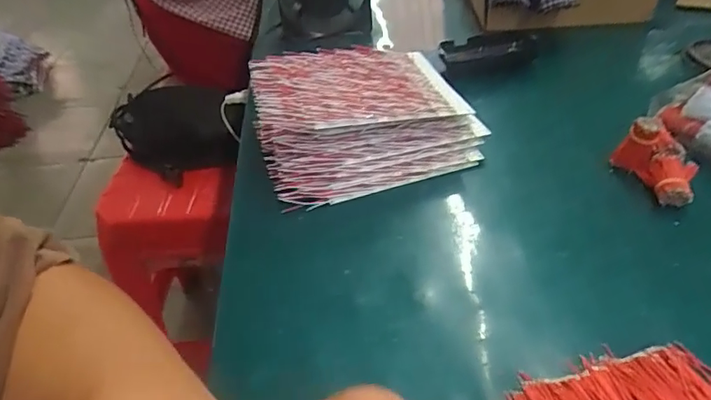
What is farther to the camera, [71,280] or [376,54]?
[376,54]

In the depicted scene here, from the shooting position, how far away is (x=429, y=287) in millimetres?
361

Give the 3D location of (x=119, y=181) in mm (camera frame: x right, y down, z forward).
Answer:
(-381, -30, 829)

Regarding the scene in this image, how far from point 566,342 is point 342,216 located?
198 millimetres

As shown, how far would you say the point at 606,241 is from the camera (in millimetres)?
394

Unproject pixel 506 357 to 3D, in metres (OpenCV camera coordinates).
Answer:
(0.094, 0.098, 0.320)

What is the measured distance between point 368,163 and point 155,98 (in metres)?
0.589

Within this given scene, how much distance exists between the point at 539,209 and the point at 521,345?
0.136 m

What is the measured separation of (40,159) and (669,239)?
1.886 m

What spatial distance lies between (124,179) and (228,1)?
1.359ft

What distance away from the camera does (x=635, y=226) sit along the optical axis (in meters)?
0.403

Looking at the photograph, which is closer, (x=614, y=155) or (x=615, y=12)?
(x=614, y=155)

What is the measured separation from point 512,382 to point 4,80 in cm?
228.8

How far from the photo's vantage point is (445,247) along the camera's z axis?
0.389 metres

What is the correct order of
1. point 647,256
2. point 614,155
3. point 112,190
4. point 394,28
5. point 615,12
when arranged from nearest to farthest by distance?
point 647,256 → point 614,155 → point 615,12 → point 112,190 → point 394,28

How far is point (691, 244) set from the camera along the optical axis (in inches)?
15.06

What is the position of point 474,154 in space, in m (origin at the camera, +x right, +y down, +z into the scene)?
(0.108, -0.041, 0.466)

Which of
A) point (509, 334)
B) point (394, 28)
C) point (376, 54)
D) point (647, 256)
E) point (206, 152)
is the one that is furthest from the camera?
point (394, 28)

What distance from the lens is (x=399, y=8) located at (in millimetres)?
996

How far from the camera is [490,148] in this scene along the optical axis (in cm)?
47.0

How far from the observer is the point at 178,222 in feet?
2.597

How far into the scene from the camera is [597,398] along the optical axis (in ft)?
0.929

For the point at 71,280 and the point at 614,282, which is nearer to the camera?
the point at 71,280
